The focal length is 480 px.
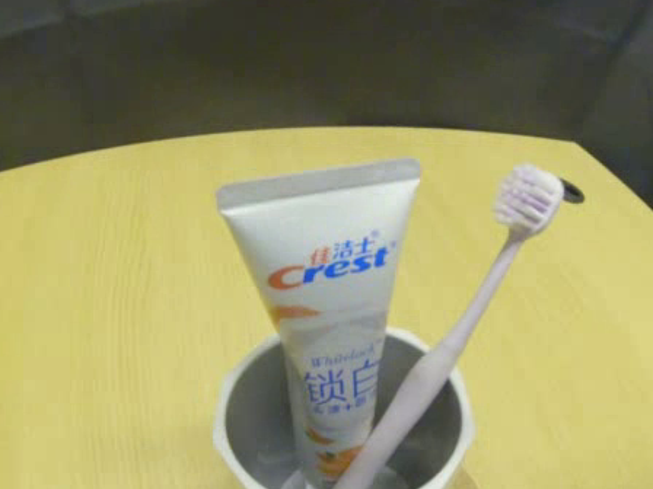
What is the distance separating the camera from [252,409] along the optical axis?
148mm

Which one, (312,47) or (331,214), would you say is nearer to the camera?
(331,214)

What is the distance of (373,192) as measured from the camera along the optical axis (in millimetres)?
84

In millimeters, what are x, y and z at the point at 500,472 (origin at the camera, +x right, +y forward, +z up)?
(106, 234, -151)

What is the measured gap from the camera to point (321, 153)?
52.3 centimetres

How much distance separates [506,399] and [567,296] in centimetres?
15.0

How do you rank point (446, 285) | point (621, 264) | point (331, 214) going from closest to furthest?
1. point (331, 214)
2. point (446, 285)
3. point (621, 264)

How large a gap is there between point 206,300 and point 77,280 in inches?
4.41

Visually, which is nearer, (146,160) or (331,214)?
(331,214)

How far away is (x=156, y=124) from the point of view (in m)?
0.53

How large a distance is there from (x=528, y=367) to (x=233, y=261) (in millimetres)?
241

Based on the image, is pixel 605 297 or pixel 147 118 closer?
pixel 605 297

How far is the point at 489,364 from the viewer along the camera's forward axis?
303 millimetres

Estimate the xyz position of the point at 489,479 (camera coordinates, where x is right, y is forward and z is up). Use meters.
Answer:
(0.098, 0.230, -0.154)

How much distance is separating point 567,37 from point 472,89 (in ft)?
0.54

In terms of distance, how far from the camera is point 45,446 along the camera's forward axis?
0.723 feet

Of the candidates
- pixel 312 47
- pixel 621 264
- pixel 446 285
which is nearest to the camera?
pixel 446 285

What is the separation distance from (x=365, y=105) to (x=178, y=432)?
0.48 meters

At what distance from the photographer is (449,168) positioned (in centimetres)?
52.9

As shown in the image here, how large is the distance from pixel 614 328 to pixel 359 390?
1.106ft

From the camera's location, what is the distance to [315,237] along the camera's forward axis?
86mm

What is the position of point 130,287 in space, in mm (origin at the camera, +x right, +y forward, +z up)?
(-148, 331, -30)

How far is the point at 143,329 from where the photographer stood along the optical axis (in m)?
0.30
